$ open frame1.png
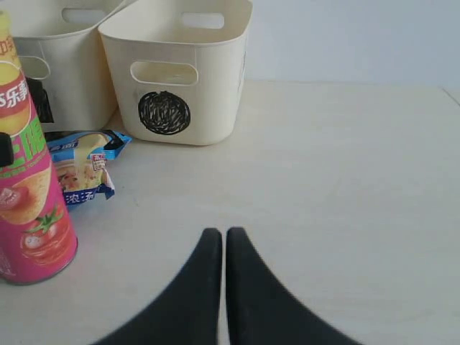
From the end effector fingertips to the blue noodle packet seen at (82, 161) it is 0.27 m.
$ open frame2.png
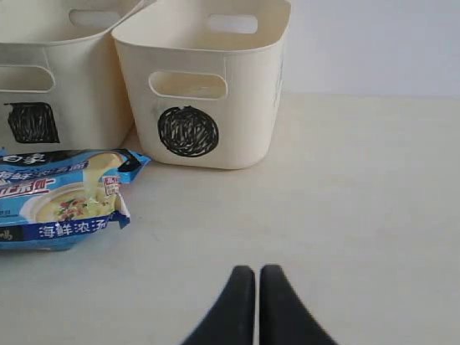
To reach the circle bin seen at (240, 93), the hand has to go left.
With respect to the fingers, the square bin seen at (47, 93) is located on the left.
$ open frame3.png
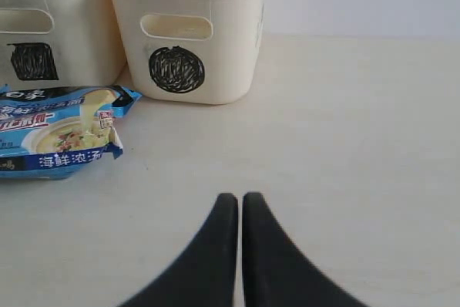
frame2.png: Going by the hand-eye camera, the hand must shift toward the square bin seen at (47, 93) up.
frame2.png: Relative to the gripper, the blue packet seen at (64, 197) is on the left.
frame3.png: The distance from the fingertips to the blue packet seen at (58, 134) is 0.28 m.
